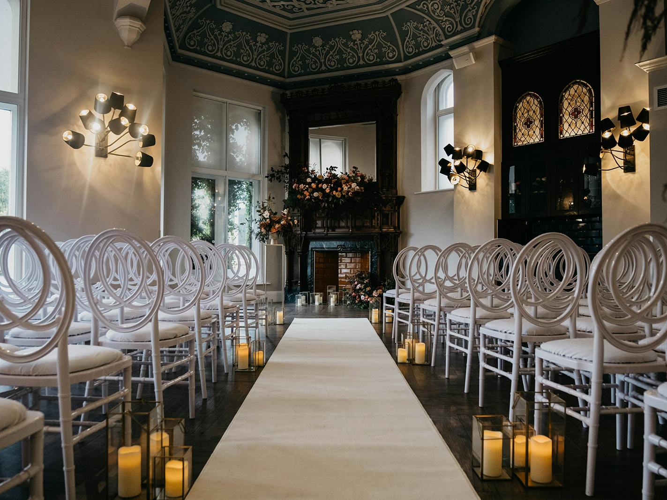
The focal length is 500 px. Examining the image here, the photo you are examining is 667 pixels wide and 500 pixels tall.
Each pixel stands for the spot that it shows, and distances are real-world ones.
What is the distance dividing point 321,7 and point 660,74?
5595mm

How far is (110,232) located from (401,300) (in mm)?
3554

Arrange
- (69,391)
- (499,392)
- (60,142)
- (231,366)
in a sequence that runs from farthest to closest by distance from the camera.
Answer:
(60,142), (231,366), (499,392), (69,391)

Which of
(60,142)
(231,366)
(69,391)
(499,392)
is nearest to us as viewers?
(69,391)

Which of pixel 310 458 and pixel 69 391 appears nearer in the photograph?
pixel 69 391

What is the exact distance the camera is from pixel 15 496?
5.76 ft

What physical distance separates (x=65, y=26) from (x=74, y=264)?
395cm

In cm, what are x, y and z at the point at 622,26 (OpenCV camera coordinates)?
(334, -258, 579)

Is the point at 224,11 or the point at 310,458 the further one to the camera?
the point at 224,11

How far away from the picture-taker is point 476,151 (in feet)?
24.8

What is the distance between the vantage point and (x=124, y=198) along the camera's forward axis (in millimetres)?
5979

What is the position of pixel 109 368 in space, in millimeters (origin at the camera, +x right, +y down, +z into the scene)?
(-826, 438, 1826)

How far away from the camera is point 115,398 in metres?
1.91

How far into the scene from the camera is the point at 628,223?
5714 mm

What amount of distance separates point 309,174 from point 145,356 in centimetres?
653

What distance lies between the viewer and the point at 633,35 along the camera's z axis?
5687mm

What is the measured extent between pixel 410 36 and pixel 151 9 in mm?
4544

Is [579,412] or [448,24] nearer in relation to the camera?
[579,412]

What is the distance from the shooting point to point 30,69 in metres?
5.34

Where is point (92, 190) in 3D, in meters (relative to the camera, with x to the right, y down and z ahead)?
(-2.79, -0.69, 5.72)

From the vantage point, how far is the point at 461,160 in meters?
7.82

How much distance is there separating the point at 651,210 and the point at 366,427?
436 centimetres

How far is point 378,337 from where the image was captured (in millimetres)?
5359
